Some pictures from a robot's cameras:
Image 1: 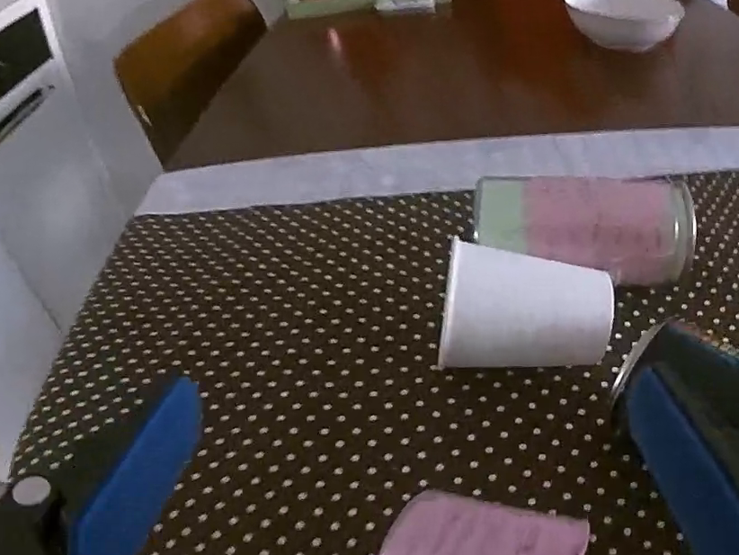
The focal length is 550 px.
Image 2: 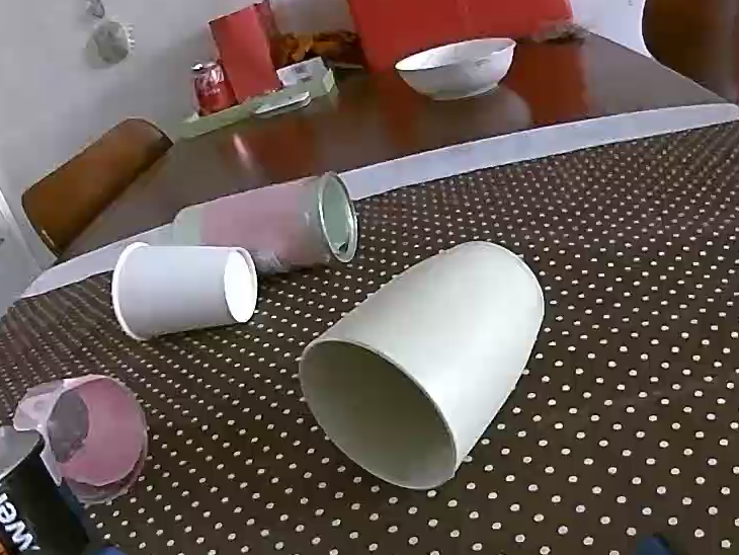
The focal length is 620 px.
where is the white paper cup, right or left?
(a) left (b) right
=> (a) left
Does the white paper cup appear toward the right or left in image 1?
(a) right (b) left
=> (a) right
